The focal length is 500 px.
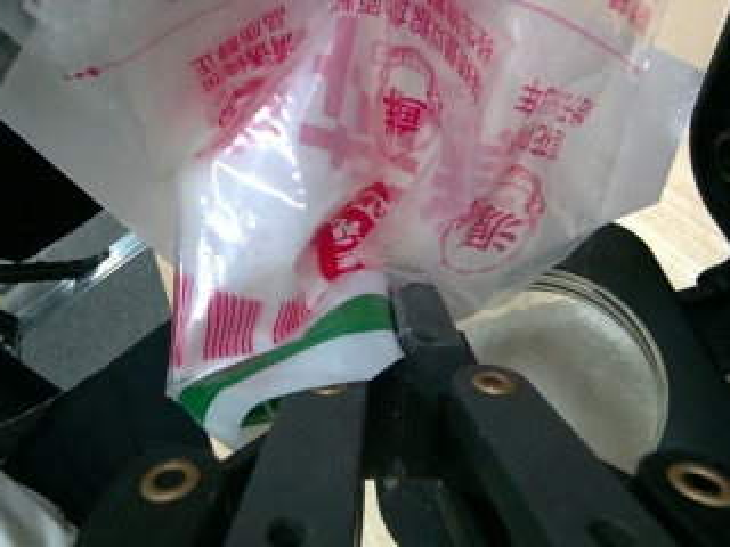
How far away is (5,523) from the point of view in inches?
9.69

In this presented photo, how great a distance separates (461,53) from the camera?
88mm

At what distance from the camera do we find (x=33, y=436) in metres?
0.373

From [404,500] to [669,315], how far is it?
0.067 m

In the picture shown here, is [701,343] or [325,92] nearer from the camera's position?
[325,92]

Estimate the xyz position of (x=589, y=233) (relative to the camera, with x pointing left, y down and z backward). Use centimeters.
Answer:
(-5.4, -1.0, -12.1)

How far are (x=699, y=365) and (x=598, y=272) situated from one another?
2.7cm

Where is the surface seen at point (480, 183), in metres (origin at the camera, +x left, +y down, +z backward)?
(-0.024, -0.019, -0.107)

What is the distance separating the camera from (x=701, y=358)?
0.101 meters

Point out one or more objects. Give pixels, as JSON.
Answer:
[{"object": "jar", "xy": [585, 354]}]

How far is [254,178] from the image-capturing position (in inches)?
3.26

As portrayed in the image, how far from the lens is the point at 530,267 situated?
121 mm

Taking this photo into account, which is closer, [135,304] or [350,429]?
[350,429]

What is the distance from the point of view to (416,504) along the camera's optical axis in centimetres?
8.6

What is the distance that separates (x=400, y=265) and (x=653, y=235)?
0.494ft

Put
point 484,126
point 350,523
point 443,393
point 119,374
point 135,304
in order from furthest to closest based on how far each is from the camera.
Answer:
point 135,304, point 119,374, point 484,126, point 443,393, point 350,523

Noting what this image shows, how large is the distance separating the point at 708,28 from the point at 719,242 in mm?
118

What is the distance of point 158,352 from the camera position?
0.375 meters
